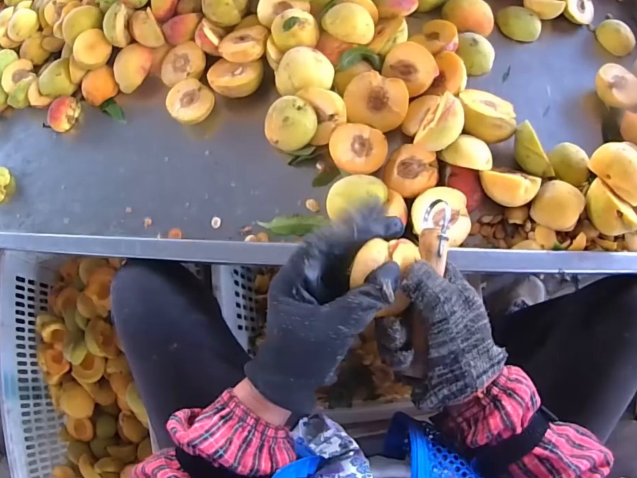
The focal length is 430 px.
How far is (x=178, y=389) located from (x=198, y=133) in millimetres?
303

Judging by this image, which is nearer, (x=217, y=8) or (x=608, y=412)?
(x=608, y=412)

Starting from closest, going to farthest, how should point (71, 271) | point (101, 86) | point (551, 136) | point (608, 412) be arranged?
point (608, 412), point (551, 136), point (101, 86), point (71, 271)

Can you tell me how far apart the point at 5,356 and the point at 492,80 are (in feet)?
3.003

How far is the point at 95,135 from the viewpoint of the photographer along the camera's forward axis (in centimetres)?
53.0

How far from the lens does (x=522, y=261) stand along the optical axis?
37.3 cm

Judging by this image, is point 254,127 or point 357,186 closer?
point 357,186

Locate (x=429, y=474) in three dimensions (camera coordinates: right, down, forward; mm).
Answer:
(74, 163, 254)

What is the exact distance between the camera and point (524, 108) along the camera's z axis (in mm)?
468

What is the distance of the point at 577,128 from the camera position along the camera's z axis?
17.96 inches

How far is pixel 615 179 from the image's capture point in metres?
0.358

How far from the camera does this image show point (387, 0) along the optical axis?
46.4 cm

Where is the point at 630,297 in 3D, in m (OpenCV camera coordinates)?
(0.323, 0.061, 0.353)

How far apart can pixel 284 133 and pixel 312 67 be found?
8.1 centimetres

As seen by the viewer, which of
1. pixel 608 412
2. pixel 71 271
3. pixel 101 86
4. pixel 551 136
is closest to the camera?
pixel 608 412

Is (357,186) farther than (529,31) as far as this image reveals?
No

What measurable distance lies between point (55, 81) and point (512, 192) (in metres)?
0.636

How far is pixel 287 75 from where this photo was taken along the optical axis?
45.6cm

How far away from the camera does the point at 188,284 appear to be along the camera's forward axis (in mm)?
474

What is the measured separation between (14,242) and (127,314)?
0.231 m

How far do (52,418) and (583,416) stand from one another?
3.036ft

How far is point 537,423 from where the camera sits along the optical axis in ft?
0.882

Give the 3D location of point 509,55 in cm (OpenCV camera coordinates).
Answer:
(25.3, -24.8, 49.2)
